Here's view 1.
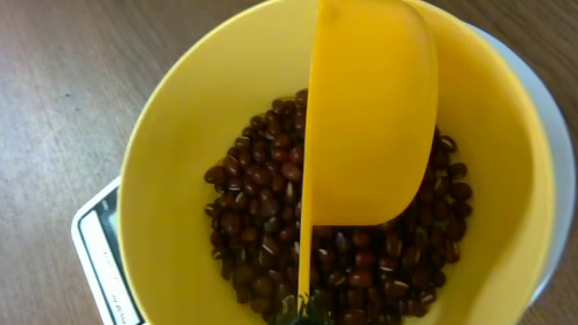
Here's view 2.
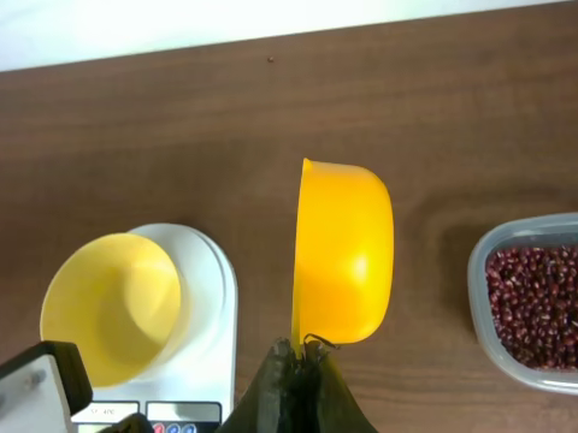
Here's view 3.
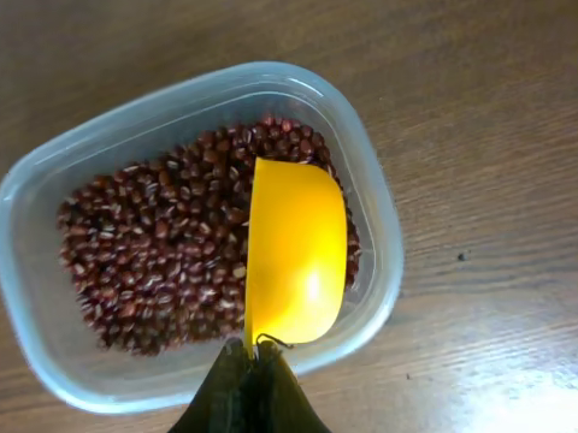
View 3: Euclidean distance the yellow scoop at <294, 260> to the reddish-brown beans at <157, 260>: 0.103 metres.
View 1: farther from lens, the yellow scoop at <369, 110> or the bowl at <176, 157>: The bowl.
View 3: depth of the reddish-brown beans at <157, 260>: 0.178 metres.
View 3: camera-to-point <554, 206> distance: 0.208 metres.
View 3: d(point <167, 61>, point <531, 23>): 0.193 metres.
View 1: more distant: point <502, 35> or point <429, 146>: Point <502, 35>.
